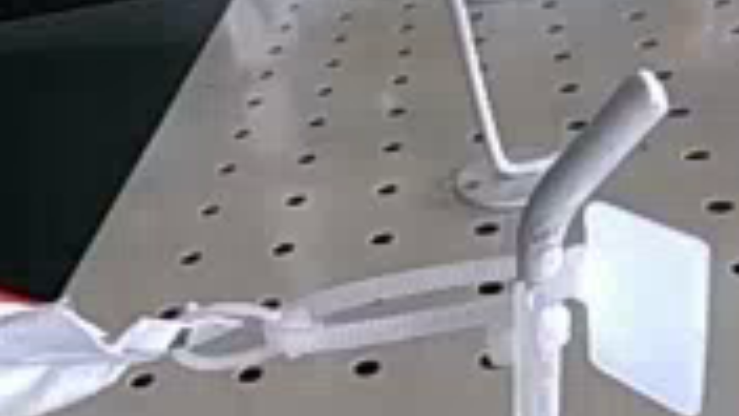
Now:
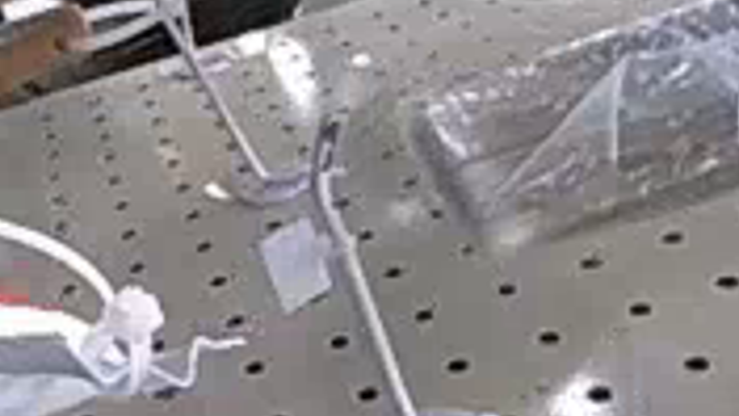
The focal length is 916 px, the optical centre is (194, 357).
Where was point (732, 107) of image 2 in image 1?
out of view
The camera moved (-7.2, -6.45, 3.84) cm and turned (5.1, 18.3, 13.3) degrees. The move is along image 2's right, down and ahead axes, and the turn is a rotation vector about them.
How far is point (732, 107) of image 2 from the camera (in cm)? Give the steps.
Match in image 1: out of view, so can't triangulate
Estimated depth ≈ 18.5 cm
